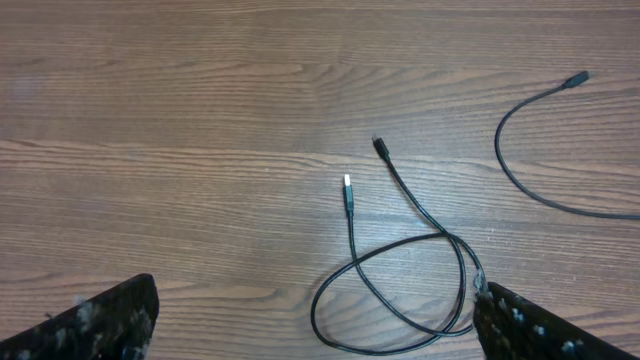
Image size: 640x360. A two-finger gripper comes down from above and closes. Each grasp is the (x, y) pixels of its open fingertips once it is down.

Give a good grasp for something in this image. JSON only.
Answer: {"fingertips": [[337, 198], [362, 196]]}

